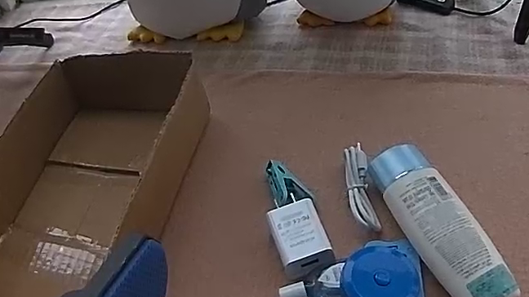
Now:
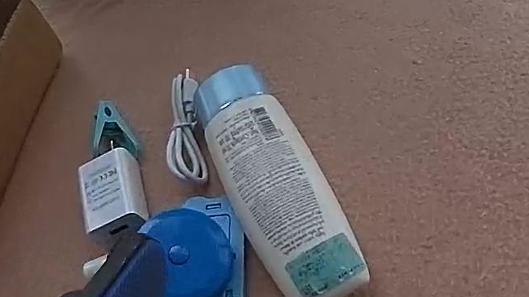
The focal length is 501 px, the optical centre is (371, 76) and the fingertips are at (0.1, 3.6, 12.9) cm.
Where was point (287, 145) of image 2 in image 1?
[457, 204]
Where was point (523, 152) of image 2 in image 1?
out of view
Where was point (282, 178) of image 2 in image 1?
[458, 226]
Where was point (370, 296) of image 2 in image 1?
out of view
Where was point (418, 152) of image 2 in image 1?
out of view
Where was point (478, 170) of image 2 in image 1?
out of view
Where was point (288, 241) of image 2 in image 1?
[467, 269]
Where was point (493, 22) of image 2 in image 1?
out of view
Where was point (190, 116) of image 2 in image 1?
[363, 179]
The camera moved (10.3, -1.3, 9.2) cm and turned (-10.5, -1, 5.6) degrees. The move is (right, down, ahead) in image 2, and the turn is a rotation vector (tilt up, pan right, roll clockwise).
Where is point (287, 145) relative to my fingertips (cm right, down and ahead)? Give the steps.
Same point in image 1: (457, 204)
Lens distortion: small
With the camera's turn undone = (457, 204) rotated by (10.5, 1, -5.6) degrees = (471, 101)
Parallax in x = 471 − 287 = 184 px
Pixels from centre = 471 − 371 = 100 px
Depth = (focal length × move right − pixels from centre × move ahead) / parallax = (501 × 10.3 − 100 × 9.2) / 184 = (5160.3 − 920) / 184 = 4240.3 / 184 = 23.0 cm
Right of the camera = (x − centre x) × depth / focal length = (287 − 371) × 23.0 / 501 = -3.9 cm
Down from the camera = (y − centre y) × depth / focal length = (145 − 76) × 23.0 / 501 = 3.2 cm
Offset = (right, down, depth) − fingertips = (-3.9, 3.2, 23.0) − (0.1, 3.6, 12.9) = (-4.0, -0.4, 10.1) cm
Between the fingers? no
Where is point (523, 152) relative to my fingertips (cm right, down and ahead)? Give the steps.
Same point in image 1: out of view, so can't triangulate
Depth ≈ 22.9 cm
Right of the camera ≈ 7.2 cm
Down from the camera ≈ 3.7 cm
Offset = (right, down, depth) − fingertips = (7.2, 3.7, 22.9) − (0.1, 3.6, 12.9) = (7.1, 0.1, 10.0) cm
Between the fingers? no
